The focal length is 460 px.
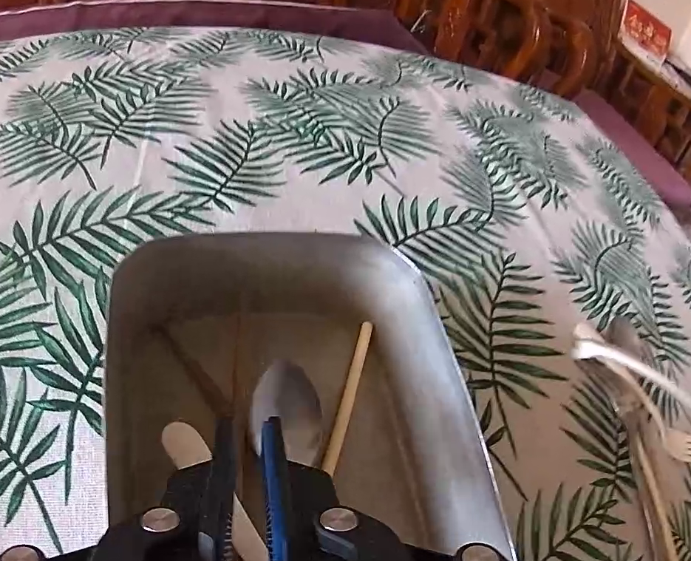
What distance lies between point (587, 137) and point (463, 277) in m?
0.46

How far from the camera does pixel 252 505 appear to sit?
157mm

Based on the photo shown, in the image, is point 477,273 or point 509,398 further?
point 477,273

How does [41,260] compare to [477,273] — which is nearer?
[41,260]

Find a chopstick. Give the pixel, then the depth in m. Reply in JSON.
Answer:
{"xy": [349, 392], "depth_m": 0.195}

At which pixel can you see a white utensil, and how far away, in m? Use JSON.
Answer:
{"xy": [188, 440], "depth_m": 0.161}

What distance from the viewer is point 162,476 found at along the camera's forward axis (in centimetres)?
15.1

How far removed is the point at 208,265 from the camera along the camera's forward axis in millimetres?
176

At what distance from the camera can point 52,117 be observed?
11.16 inches

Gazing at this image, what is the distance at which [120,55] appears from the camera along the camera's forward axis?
37.4 centimetres

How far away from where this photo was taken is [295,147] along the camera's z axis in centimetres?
32.3

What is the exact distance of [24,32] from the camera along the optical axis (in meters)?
0.64

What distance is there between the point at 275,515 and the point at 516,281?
0.25 m

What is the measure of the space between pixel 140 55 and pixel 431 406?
0.41m

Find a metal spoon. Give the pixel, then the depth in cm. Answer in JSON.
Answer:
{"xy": [287, 398], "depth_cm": 16.0}

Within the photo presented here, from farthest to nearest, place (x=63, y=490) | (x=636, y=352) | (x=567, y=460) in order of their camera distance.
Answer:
(x=636, y=352) > (x=567, y=460) > (x=63, y=490)

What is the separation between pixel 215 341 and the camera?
0.20 metres

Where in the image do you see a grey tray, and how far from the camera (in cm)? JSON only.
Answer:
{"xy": [441, 348], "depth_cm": 16.9}

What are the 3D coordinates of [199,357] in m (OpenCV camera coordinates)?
(-0.063, 0.033, 0.189)

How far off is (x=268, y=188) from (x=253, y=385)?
140 millimetres

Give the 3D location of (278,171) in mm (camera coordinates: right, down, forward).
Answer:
(-43, -73, 296)
